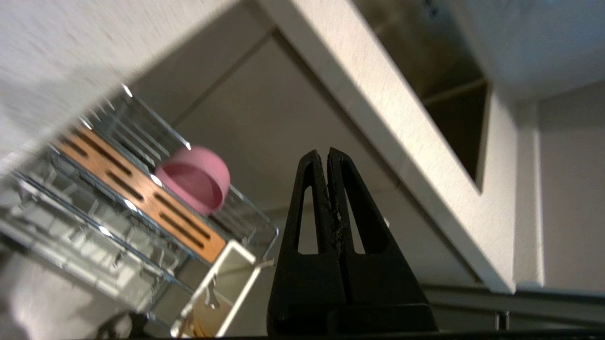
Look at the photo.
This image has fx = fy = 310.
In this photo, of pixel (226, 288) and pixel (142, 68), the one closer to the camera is pixel (142, 68).
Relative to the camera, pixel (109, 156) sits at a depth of 44.4 centimetres.
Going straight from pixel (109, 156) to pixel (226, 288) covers 27.8 centimetres.
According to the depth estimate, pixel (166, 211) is 46.5 centimetres from the camera.
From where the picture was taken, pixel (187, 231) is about 47.4 centimetres away.
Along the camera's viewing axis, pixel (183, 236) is 47.0 centimetres out.
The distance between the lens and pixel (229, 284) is 52.2 centimetres.
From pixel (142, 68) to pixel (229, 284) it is 39.1 centimetres.
